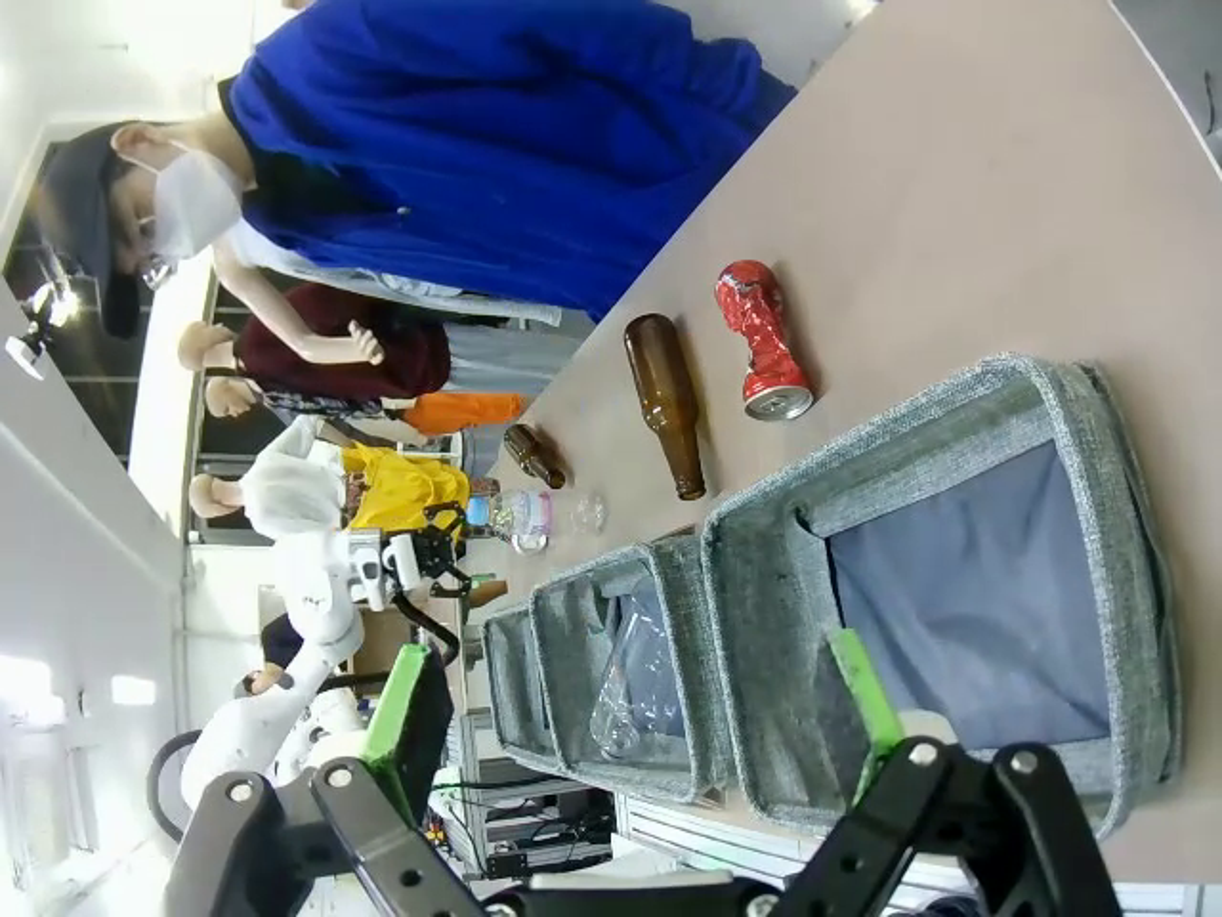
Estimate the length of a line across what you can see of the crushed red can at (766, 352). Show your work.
Physical size ≈ 13.1 cm
Edges: (742, 260), (784, 419)
Size in pixels = √((784 - 742)² + (419 - 260)²) = 164 px
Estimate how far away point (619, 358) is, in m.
0.825
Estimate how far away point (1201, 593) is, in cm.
23.7
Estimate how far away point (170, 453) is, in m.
4.750
